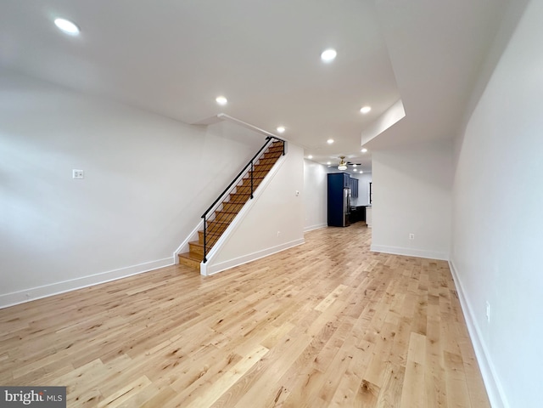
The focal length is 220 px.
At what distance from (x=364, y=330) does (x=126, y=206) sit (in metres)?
3.69

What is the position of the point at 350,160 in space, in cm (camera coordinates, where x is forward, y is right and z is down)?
(803, 289, -159)

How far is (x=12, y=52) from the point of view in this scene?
2.21m

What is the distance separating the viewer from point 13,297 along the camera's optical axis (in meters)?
2.59

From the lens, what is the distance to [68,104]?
9.57 feet

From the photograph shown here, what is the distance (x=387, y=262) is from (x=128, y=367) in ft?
14.1

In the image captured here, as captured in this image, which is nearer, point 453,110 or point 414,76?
point 414,76

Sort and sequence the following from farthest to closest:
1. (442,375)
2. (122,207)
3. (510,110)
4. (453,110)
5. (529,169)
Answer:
(122,207)
(453,110)
(442,375)
(510,110)
(529,169)

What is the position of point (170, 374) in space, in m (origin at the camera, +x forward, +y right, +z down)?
(1.57, -0.72, 1.22)

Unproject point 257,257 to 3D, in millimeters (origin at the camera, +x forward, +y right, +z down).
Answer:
(4590, -292, 1105)

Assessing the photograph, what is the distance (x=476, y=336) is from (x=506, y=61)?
204 centimetres

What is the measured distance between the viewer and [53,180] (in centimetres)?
284

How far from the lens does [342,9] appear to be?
1.67 metres

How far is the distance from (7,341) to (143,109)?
3.22 m

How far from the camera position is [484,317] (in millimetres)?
1688

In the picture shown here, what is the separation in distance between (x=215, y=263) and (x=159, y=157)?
208 cm

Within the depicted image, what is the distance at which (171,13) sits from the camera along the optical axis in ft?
5.62

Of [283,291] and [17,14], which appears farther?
[283,291]

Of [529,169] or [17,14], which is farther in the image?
[17,14]

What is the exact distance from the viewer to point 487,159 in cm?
175

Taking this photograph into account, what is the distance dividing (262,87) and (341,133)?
250cm

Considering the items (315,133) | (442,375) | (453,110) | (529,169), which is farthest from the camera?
(315,133)

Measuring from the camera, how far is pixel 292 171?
5617 millimetres
